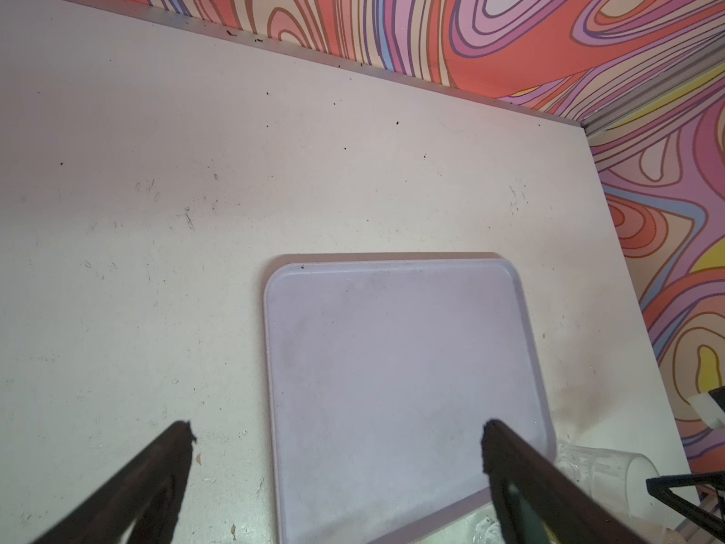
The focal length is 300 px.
Pixel <366, 523> and pixel <41, 379> differ in depth, and the closer of them is pixel <41, 379>.
Looking through the camera, pixel <466, 480> is about three hundred sixty-nine millimetres away.
Out of pixel <121, 161> and pixel <379, 194>, closest to the camera is pixel <121, 161>.
